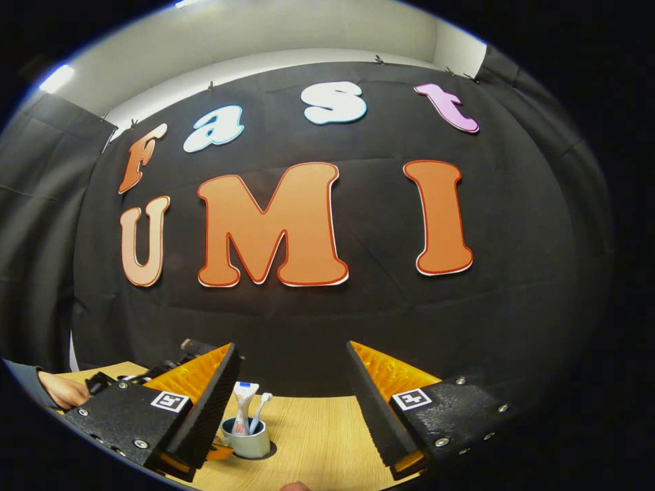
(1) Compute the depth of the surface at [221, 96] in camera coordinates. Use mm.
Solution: Looks like 553mm.
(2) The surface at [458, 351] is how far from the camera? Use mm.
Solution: The surface at [458, 351] sits about 393mm away.
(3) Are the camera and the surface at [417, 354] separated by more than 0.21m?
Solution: Yes.
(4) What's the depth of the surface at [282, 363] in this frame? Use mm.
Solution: 413mm from the camera.
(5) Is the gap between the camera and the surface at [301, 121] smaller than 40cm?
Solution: No.
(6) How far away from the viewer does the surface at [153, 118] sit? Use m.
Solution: Depth: 0.581m.
